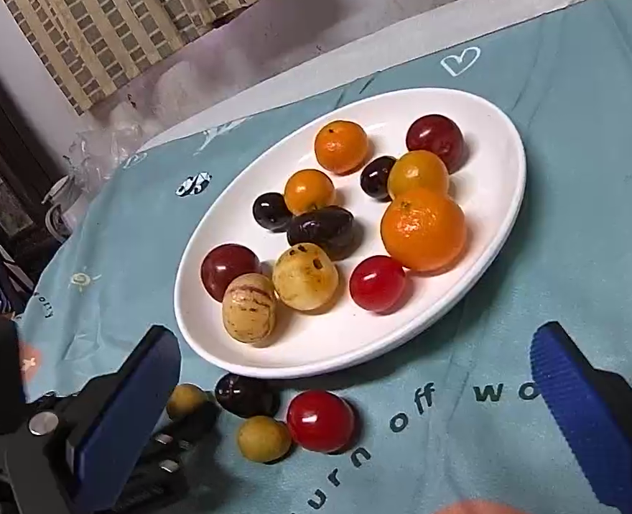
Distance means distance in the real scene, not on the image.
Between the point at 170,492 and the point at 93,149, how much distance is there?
1.288 meters

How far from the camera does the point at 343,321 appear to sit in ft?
0.830

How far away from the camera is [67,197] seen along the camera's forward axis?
1.048 m

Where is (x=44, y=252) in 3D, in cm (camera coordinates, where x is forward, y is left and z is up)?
(160.5, 114.1, -1.5)

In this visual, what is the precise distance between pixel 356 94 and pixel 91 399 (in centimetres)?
42.7

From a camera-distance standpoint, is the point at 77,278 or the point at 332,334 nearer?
the point at 332,334

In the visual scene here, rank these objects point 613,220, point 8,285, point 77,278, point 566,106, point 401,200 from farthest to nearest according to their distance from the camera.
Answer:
1. point 8,285
2. point 77,278
3. point 566,106
4. point 401,200
5. point 613,220

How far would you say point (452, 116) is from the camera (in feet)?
0.991

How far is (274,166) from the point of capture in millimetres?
389

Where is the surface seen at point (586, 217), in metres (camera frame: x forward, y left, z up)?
(0.197, -0.139, 0.017)

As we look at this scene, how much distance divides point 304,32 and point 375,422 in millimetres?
1063

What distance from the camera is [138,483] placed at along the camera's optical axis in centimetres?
17.7

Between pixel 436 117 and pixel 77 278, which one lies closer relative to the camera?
pixel 436 117

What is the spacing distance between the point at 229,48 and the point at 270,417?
44.04 inches

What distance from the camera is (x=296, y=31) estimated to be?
1.038m

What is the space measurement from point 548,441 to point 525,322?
0.200 feet

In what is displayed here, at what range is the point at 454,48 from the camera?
0.415 meters

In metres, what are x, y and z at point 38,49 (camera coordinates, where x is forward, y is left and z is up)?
(1.102, 0.920, 0.626)

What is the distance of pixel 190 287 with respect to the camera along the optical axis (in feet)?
1.053

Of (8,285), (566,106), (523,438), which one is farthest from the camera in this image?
(8,285)

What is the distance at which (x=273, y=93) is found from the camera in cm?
60.3

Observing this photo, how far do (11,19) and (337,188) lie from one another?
1542 mm

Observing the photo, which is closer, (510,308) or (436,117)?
(510,308)
